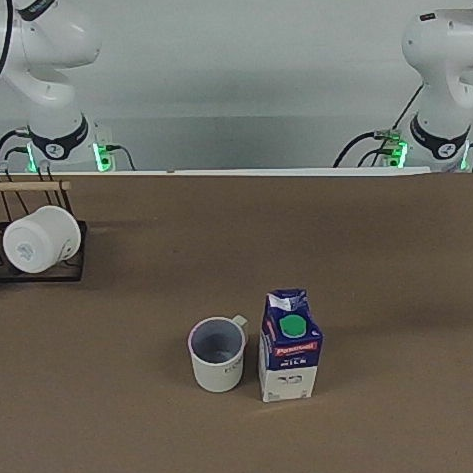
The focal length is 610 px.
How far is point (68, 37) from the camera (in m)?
1.08
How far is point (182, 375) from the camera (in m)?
0.97
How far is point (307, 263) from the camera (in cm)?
111.5
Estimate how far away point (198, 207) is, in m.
1.19
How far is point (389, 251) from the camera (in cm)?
113.9
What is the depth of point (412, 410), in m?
0.95
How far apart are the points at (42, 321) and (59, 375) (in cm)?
11.4
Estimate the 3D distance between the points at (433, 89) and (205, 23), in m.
0.71
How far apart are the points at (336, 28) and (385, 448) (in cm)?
121.3
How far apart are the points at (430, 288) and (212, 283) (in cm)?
38.8
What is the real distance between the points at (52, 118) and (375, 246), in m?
0.68
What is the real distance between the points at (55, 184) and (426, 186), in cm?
79.1
